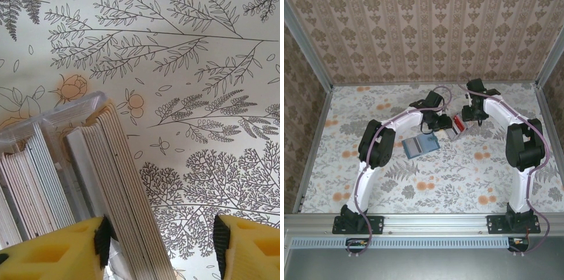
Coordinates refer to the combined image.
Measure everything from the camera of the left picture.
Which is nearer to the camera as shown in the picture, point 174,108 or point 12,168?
point 12,168

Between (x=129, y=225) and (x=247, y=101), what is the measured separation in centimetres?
11.7

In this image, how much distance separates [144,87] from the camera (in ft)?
0.521

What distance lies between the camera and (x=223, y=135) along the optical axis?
15.7 centimetres

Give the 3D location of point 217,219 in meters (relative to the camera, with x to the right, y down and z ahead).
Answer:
(0.030, 0.031, 0.087)

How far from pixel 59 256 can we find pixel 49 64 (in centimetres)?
13.3

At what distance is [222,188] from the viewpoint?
160 millimetres

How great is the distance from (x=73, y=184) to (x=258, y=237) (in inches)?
3.34

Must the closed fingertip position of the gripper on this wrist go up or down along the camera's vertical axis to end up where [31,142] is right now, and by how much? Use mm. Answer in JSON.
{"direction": "up", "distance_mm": 34}

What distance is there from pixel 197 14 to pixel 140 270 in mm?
155

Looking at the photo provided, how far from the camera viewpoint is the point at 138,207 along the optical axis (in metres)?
0.094

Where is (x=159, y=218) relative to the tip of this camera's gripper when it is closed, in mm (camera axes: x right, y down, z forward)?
(6, 22, 73)

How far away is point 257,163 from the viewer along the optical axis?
15.6 cm

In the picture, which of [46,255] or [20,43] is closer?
[46,255]

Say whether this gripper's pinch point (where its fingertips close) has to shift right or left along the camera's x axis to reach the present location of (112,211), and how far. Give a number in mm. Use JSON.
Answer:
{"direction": "left", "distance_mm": 20}

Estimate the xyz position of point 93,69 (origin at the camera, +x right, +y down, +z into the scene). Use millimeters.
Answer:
(-32, -49, 161)

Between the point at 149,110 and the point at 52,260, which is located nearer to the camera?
the point at 52,260

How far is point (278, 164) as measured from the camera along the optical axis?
0.507 feet

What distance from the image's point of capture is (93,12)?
0.158 metres

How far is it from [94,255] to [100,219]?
0.015 metres

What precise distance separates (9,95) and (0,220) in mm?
91

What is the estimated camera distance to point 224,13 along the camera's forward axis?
0.489 ft

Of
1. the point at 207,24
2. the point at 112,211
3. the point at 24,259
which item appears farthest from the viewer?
the point at 207,24

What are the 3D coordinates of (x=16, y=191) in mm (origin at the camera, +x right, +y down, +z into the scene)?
(-55, 23, 107)

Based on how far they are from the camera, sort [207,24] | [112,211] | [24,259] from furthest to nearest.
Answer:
[207,24]
[112,211]
[24,259]

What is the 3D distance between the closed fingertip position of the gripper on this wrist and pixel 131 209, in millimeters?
15

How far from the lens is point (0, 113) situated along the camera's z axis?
170mm
